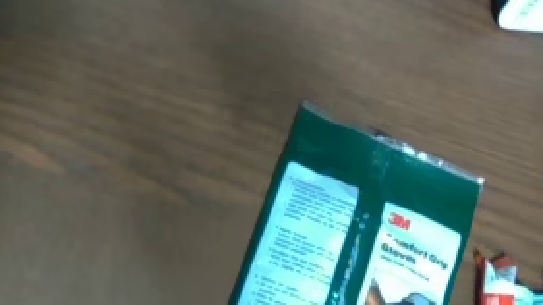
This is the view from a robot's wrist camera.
[INFO] viewer distance to the point at (522, 298) (inches): 16.0
[INFO] the point at (26, 207) to the point at (495, 139) dist (inches): 13.0
[INFO] distance from the point at (198, 109) to the point at (522, 298) (inches): 9.8
[INFO] the point at (317, 278) / the point at (167, 251) distance (inches): 3.7
[INFO] the point at (317, 278) z-depth (inches): 15.4
[INFO] the point at (198, 109) depth (from camera) (inches): 16.6
